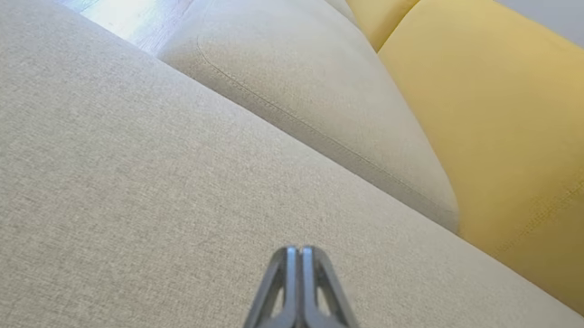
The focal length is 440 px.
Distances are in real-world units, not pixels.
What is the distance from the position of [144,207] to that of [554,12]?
1597mm

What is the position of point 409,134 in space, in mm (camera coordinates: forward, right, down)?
(854, 225, -56)

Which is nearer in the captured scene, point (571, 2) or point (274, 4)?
point (274, 4)

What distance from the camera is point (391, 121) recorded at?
832 millimetres

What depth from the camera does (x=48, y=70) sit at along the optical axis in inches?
12.07

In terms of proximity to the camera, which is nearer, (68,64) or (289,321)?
(289,321)

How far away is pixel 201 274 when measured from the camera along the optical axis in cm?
23.2

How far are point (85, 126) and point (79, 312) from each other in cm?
13.4

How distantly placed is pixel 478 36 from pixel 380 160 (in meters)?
0.62

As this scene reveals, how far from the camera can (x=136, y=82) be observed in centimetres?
36.3

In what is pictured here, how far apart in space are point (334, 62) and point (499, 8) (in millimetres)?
624

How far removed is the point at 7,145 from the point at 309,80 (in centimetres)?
52.9

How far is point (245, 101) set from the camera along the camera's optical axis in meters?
0.62

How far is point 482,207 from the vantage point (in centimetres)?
80.1

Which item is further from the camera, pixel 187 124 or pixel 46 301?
pixel 187 124

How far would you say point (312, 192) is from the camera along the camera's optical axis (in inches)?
14.76

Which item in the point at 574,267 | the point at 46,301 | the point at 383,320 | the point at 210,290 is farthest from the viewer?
the point at 574,267

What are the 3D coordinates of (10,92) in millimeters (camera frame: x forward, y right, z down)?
(266, -166, -42)

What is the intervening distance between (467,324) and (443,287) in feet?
0.12

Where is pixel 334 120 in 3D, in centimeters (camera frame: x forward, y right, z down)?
(68.4, 6.4, -6.4)

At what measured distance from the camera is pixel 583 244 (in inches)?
28.11

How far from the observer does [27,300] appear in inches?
6.80

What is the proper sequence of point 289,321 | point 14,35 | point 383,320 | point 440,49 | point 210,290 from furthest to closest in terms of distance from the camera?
1. point 440,49
2. point 14,35
3. point 383,320
4. point 210,290
5. point 289,321
